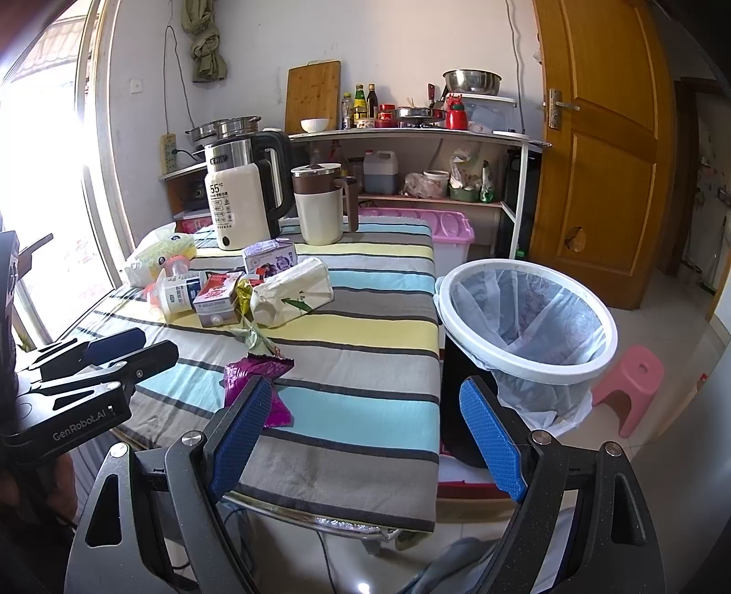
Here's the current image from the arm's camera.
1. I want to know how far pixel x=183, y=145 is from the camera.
1203 mm.
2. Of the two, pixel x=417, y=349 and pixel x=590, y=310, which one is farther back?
Pixel x=590, y=310.
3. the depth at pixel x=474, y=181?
1151 mm.
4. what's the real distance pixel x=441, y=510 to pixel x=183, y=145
1990 mm.
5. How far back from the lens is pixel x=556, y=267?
1099 mm.
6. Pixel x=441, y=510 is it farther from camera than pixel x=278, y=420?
Yep.
